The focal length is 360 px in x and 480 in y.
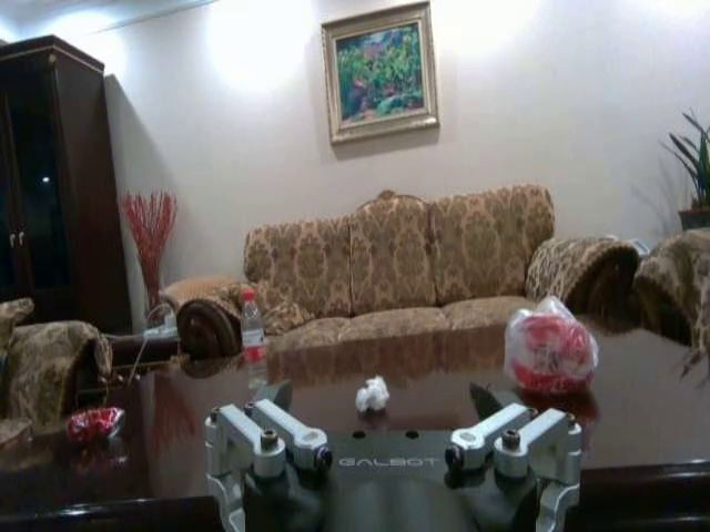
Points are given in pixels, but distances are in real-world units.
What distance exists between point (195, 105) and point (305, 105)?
0.86 m

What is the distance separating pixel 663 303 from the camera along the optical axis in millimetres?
1362

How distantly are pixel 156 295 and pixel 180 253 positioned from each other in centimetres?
29.9

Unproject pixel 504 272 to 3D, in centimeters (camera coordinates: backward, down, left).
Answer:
(-210.0, -0.3, -84.7)

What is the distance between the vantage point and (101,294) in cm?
263.9

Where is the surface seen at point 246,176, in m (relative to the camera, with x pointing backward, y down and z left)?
(-2.704, -0.541, 0.844)

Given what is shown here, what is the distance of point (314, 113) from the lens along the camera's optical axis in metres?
2.61

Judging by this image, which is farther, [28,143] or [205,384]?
[28,143]

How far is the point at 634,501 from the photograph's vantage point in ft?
1.52

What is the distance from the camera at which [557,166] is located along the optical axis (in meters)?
2.40

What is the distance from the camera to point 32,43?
7.873ft

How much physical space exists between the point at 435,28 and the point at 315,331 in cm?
176.4

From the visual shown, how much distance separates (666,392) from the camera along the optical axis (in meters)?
0.65

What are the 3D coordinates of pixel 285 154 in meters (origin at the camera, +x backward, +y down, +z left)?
(-2.656, -0.654, 0.541)

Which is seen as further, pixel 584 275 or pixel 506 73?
pixel 506 73

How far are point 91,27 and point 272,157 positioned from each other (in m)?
1.68

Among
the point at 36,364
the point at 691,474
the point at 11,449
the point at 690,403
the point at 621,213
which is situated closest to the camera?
the point at 691,474

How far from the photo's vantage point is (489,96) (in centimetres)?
243.5

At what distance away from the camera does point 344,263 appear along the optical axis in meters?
2.33

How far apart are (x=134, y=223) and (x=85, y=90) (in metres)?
0.83

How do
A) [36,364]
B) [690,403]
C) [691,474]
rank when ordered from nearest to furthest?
[691,474] → [690,403] → [36,364]

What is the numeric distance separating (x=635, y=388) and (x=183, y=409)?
1.00 metres

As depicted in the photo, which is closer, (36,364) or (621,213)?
(36,364)
